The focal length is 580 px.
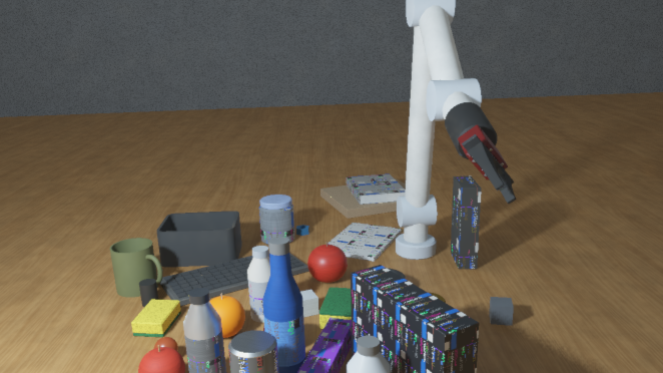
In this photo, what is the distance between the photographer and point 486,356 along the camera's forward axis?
36.95 inches

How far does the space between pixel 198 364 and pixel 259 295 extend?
22.3 cm

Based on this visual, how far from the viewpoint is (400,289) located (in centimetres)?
82.8

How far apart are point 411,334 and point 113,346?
1.785 ft

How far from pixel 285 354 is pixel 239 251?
56.6cm

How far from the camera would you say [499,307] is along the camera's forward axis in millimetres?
1024

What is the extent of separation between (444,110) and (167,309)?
2.017 feet

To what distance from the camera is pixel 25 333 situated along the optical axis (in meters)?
1.043

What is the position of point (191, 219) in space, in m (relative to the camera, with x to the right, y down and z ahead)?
(-0.347, 0.081, 1.419)

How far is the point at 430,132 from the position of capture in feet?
4.002

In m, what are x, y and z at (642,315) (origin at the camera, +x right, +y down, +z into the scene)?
(0.561, 0.233, 1.054)

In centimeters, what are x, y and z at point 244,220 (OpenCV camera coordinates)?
(-24.4, 9.5, 161.4)

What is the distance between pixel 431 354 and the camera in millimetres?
739

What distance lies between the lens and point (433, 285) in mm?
1191

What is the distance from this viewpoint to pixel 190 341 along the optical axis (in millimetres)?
835

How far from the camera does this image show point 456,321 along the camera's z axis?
2.418 ft
